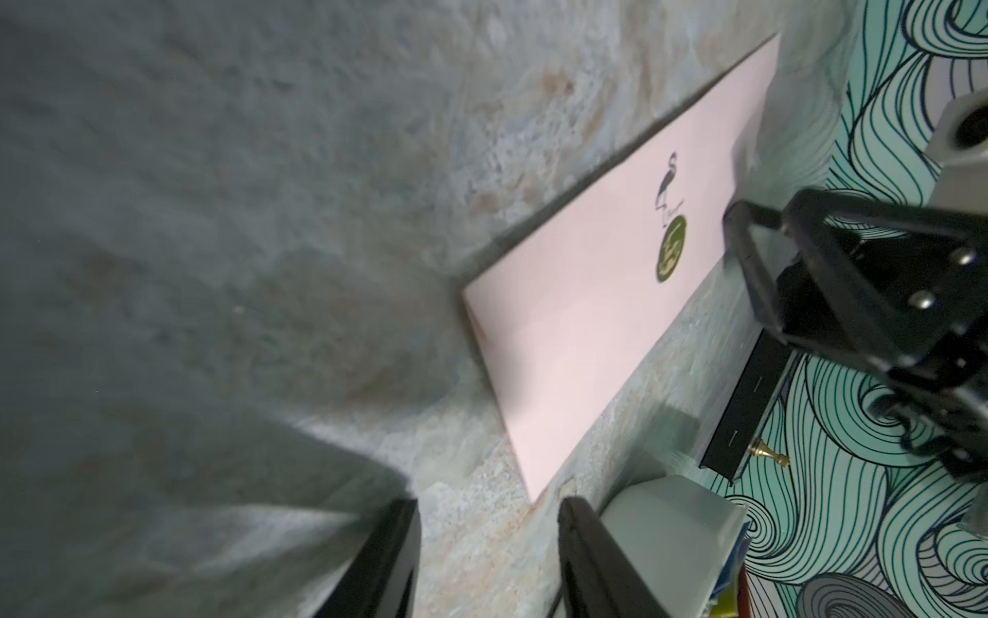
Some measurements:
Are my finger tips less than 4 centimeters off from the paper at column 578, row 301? nope
